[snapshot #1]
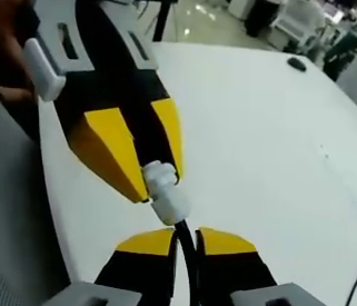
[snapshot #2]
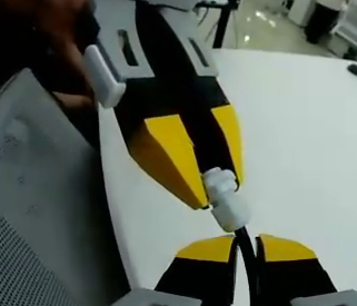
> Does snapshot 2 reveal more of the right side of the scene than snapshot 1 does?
no
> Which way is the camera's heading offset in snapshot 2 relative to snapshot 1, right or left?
left
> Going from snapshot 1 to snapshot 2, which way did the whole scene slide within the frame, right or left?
right
